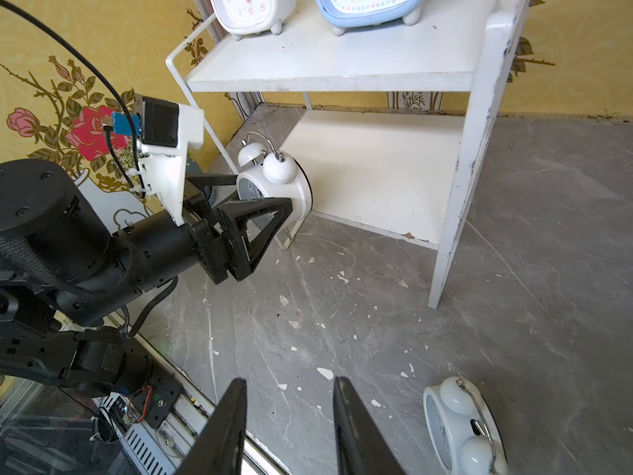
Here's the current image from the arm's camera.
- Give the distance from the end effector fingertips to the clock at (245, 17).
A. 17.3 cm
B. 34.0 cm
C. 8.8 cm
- B
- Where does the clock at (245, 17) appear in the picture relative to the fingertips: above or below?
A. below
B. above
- B
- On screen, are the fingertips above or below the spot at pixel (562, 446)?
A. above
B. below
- A
